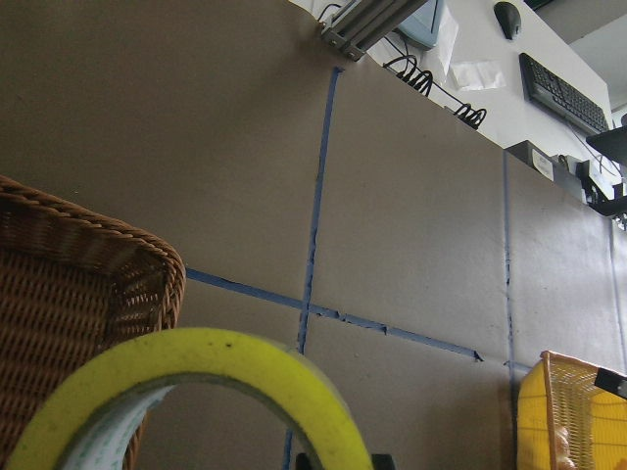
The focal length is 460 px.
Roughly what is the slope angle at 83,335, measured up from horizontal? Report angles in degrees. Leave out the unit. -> 3
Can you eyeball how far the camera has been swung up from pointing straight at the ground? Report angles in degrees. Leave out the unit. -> 38
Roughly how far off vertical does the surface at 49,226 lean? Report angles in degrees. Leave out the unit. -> 21
